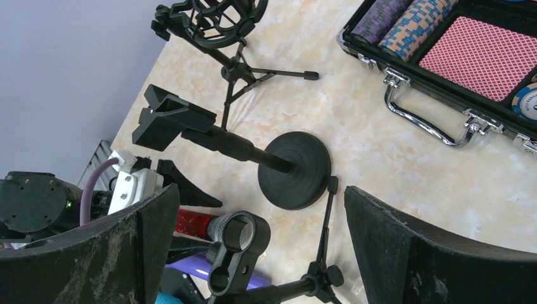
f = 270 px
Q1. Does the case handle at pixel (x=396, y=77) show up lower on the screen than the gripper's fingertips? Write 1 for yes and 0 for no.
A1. 0

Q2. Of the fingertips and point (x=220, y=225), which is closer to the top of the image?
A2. the fingertips

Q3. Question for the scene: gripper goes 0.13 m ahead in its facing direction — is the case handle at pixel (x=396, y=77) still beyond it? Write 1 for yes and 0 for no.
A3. 1

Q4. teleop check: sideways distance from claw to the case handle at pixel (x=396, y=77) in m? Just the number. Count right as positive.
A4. +0.146

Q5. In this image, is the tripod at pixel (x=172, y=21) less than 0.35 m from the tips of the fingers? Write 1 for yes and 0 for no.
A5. 1

